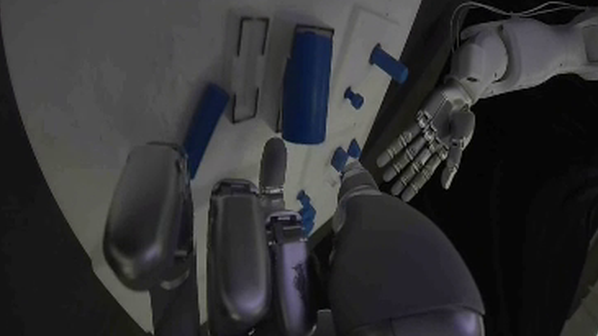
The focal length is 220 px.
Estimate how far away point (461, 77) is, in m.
0.316
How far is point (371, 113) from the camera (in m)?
0.327
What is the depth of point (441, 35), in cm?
40.8
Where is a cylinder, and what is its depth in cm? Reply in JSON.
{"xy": [310, 79], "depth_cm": 13.5}
